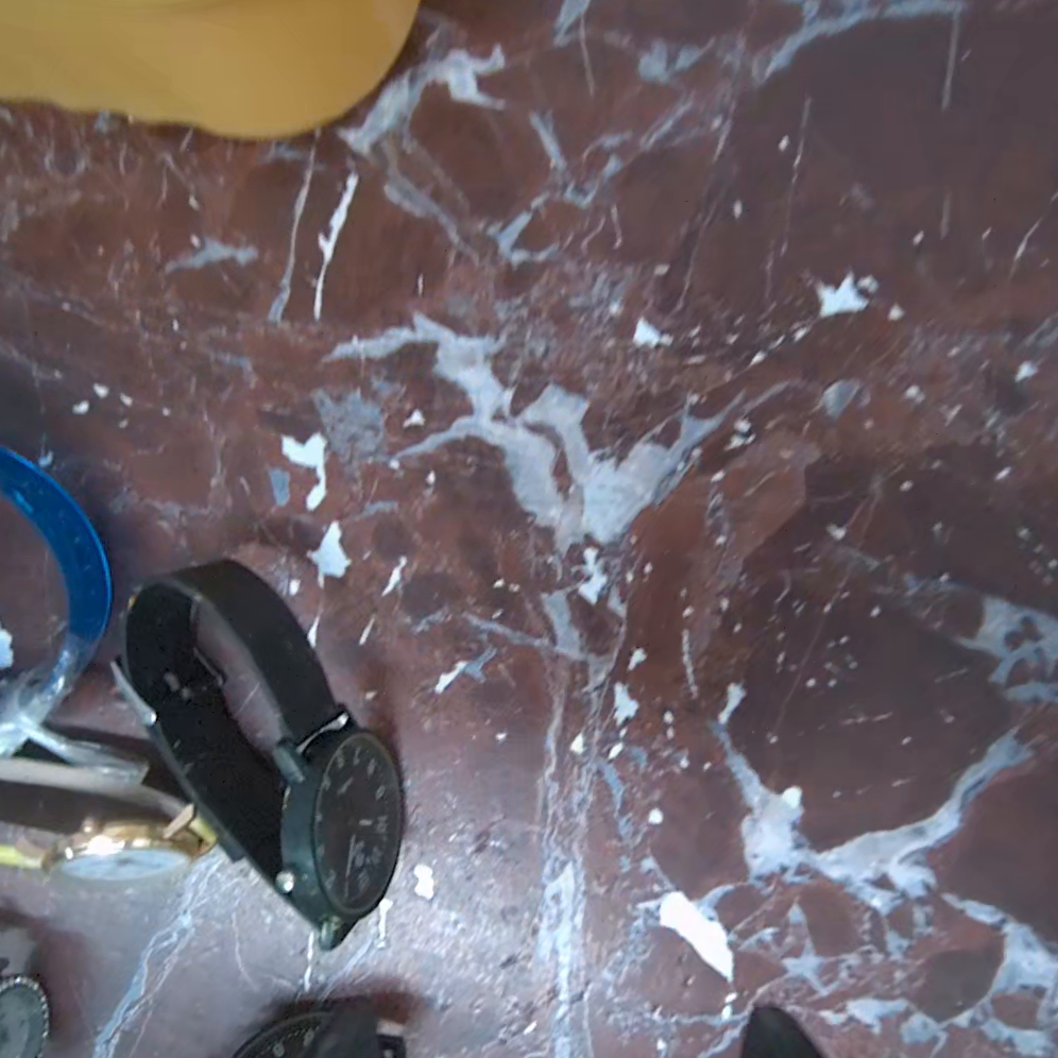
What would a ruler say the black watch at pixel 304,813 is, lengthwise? About 3.4 inches.
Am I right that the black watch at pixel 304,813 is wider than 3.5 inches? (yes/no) No.
